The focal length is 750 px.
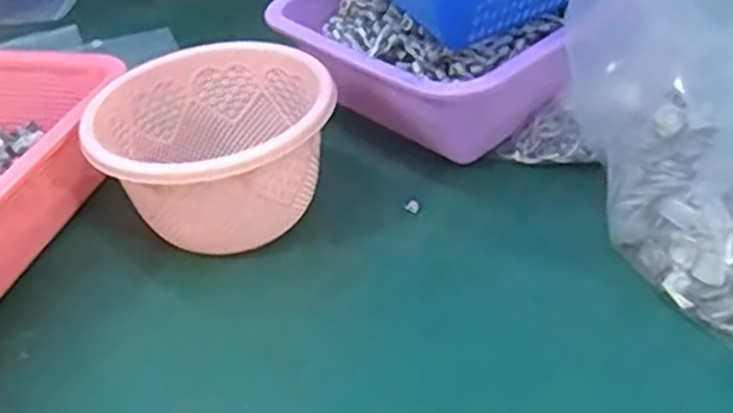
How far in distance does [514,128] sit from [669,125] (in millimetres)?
104

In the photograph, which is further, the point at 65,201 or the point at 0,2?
the point at 0,2

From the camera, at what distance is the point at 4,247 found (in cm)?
44.7

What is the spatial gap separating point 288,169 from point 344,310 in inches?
3.45

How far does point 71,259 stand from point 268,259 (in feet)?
0.446

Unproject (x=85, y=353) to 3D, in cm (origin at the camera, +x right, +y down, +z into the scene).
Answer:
(-15.8, 8.3, 42.5)

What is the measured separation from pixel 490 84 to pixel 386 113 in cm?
9.5

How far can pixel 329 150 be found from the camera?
533 mm

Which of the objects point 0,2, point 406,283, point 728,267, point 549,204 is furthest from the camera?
point 0,2

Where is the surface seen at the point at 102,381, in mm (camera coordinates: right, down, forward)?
(-143, 95, 409)

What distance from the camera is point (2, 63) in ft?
1.819

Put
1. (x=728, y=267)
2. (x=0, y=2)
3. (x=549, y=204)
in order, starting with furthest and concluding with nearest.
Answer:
1. (x=0, y=2)
2. (x=549, y=204)
3. (x=728, y=267)

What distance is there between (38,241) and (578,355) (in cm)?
33.3

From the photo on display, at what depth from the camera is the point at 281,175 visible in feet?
1.436

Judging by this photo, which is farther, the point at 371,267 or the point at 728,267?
the point at 371,267

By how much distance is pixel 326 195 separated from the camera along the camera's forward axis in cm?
50.6

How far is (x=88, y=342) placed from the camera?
1.414 ft

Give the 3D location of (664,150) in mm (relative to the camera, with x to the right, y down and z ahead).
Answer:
(181, -34, 458)

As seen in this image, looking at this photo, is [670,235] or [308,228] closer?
[670,235]

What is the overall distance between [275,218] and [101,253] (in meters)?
0.122

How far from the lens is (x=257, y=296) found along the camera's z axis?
445mm

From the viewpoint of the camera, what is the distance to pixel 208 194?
1.374 ft

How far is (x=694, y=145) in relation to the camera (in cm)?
45.0
